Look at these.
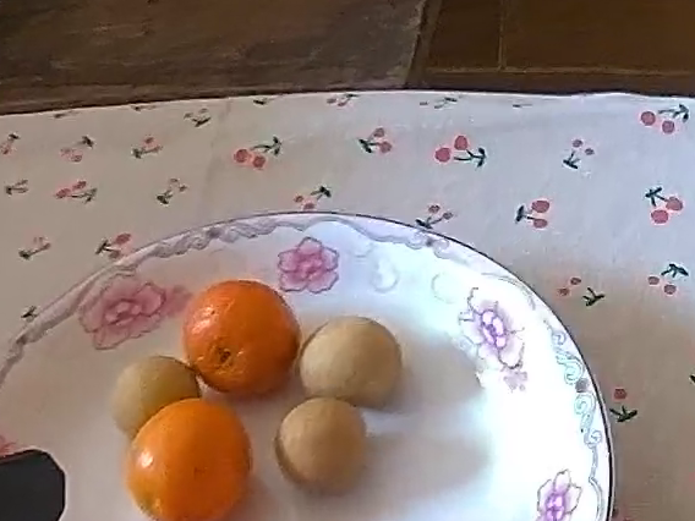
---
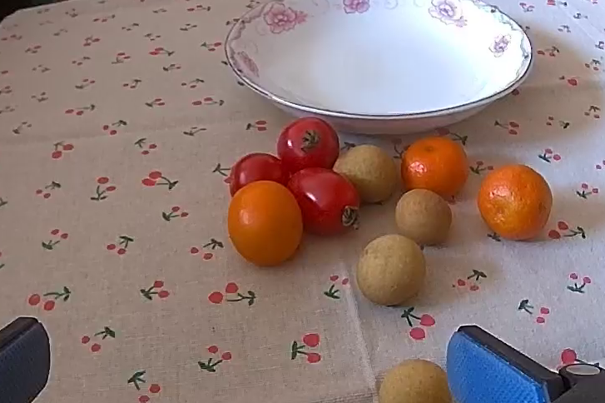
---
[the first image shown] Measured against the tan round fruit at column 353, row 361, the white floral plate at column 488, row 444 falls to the right in the image.
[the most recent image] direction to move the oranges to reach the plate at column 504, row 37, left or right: right
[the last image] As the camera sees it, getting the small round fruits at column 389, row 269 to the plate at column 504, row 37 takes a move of 106 millimeters to the right, 127 millimeters up and 125 millimeters forward.
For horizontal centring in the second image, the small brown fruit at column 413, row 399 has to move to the left.
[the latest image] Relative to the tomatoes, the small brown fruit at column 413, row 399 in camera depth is closer.
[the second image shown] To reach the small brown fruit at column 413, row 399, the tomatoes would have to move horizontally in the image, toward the right.
